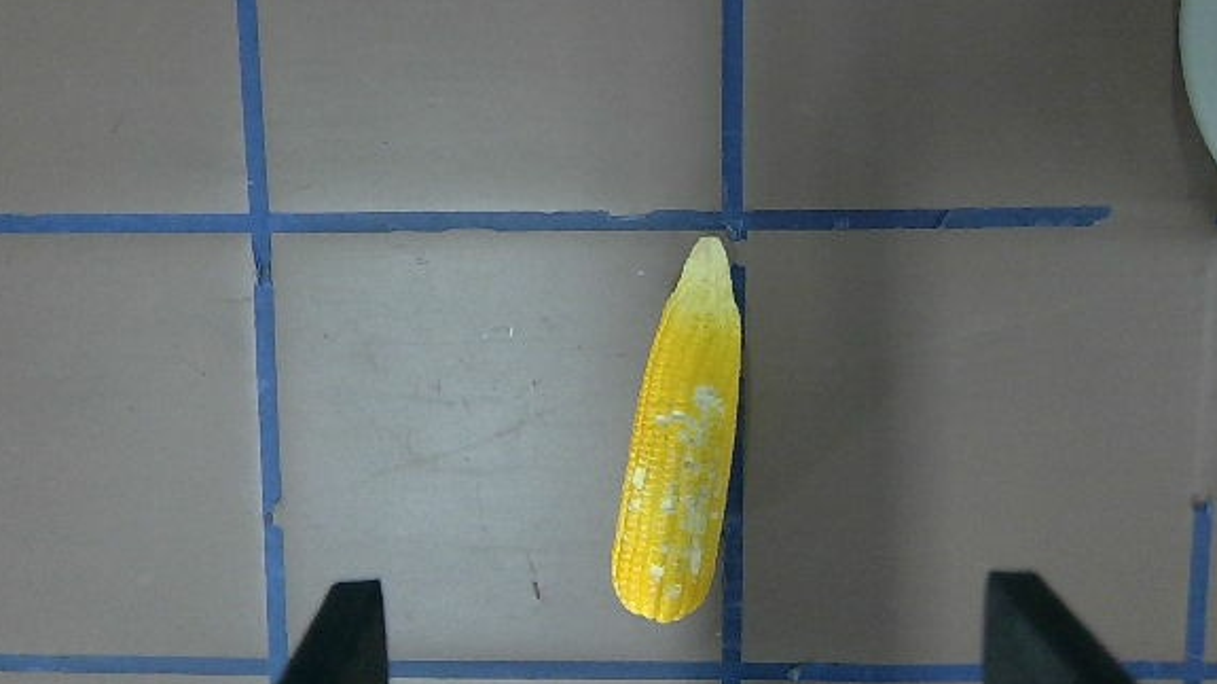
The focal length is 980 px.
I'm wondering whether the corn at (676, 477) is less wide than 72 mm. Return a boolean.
True
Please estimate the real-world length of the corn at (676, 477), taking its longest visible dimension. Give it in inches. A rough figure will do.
7 in
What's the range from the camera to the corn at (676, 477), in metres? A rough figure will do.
0.46 m
